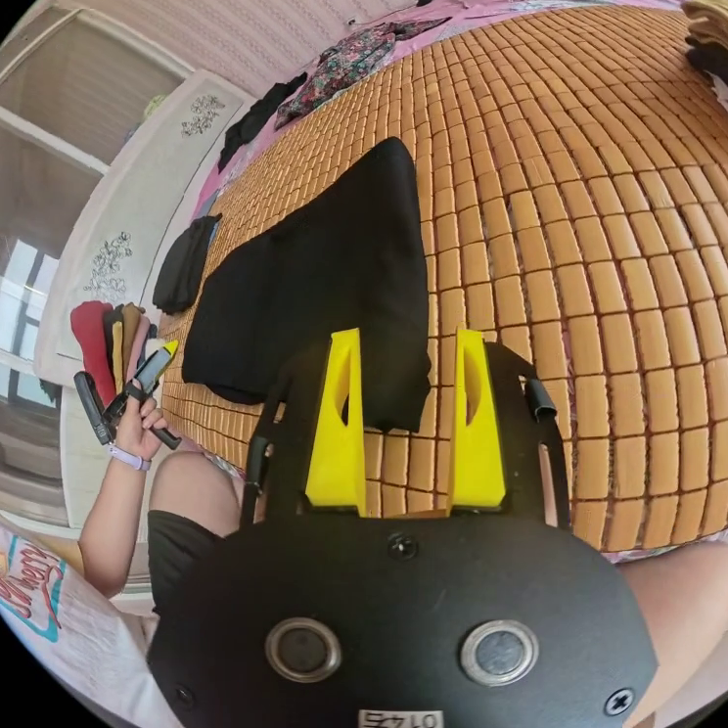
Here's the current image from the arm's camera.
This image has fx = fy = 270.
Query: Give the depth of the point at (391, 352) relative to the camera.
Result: That's 21 cm.
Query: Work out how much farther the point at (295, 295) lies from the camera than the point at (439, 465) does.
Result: The point at (295, 295) is 14 cm farther back.
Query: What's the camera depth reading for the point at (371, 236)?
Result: Maybe 26 cm.
